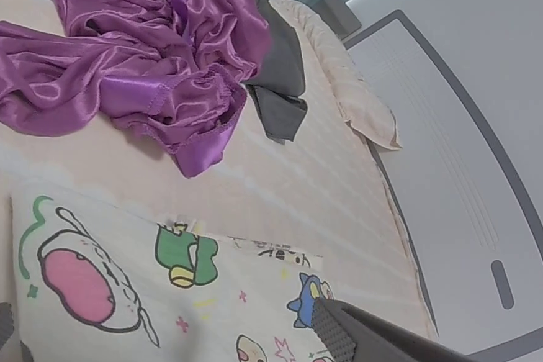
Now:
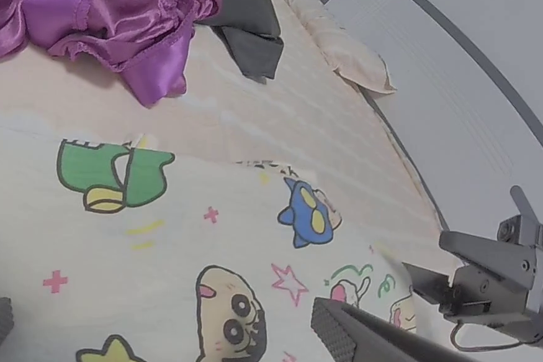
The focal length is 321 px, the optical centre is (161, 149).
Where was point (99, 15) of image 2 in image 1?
[169, 106]
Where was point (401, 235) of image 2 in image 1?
[381, 295]
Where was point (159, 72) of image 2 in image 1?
[205, 154]
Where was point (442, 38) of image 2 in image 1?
[454, 105]
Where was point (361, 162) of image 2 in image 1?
[356, 222]
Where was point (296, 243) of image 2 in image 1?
[296, 325]
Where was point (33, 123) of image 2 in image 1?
[100, 197]
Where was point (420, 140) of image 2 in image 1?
[415, 200]
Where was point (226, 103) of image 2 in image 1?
[249, 168]
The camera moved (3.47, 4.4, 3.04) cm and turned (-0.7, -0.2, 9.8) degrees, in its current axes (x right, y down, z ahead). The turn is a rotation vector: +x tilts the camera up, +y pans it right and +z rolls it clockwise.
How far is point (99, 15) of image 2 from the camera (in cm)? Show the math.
In image 1: (169, 106)
Lens distortion: too large to triangulate
Depth ≈ 16.7 cm
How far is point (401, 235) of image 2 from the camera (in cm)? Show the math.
In image 1: (381, 295)
Lens distortion: too large to triangulate
Depth ≈ 46.1 cm
